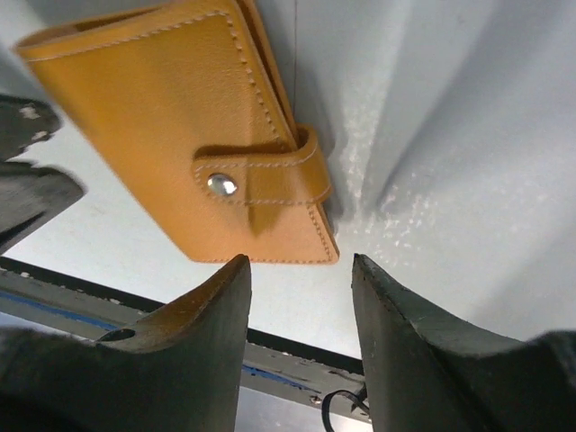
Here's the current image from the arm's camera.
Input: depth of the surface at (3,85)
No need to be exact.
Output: 15 cm.
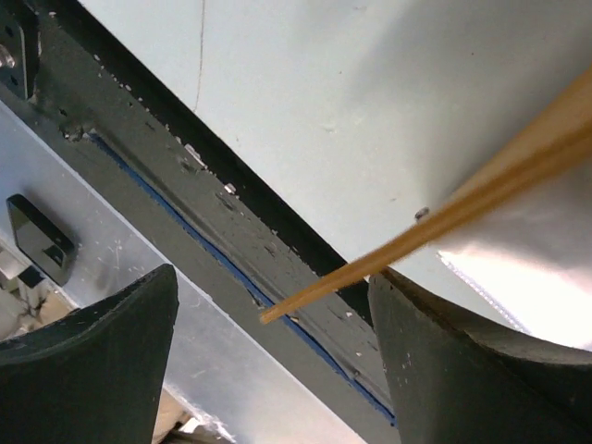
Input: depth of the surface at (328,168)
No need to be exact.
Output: 17 cm.
